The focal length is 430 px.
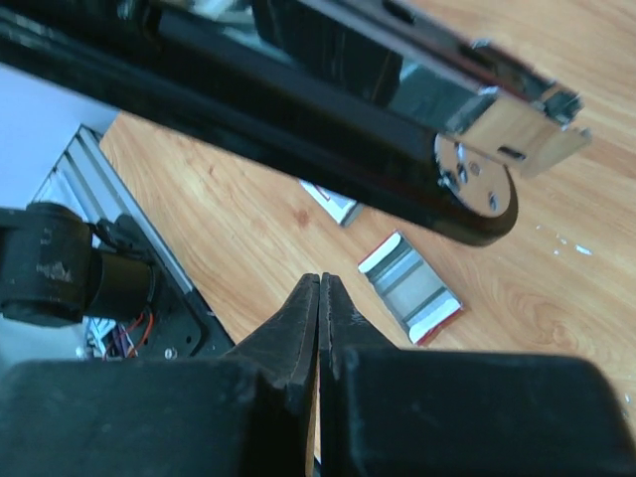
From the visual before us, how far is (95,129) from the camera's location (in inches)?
23.72

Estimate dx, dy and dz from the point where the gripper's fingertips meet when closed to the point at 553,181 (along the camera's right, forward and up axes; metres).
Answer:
(0.148, 0.107, 0.052)

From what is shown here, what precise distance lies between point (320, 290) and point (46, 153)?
612mm

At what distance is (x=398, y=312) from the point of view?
282 millimetres

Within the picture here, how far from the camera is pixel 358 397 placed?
0.108 feet

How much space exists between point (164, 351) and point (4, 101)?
1.288ft

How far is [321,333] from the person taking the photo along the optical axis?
0.094 meters

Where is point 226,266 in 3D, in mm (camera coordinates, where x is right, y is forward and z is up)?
(-82, 382, -25)

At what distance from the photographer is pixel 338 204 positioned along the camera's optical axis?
1.054 ft

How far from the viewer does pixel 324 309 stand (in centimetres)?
11.0

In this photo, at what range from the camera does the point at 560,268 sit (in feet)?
0.796

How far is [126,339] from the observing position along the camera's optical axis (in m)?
0.420

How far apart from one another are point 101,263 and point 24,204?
351mm

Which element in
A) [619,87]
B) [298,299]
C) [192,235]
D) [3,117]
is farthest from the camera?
[3,117]

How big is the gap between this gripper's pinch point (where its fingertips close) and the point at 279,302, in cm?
19.6

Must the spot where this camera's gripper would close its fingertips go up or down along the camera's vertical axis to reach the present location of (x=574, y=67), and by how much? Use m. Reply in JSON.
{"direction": "up", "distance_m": 0.126}

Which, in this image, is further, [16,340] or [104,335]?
[16,340]

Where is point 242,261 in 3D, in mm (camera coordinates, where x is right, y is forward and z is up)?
(-65, 373, -20)

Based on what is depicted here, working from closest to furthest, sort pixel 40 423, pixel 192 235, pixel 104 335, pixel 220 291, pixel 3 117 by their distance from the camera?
pixel 40 423, pixel 220 291, pixel 192 235, pixel 104 335, pixel 3 117

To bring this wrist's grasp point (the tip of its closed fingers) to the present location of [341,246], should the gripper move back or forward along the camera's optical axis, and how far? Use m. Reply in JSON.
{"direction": "forward", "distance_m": 0.174}

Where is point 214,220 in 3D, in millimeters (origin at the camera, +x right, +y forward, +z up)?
(-99, 406, 17)

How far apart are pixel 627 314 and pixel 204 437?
257mm

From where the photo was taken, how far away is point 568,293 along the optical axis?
238 millimetres

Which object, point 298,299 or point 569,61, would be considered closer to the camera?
point 298,299

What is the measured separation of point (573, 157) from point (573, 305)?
0.291 feet

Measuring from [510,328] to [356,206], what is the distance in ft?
0.443

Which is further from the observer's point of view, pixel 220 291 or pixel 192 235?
pixel 192 235
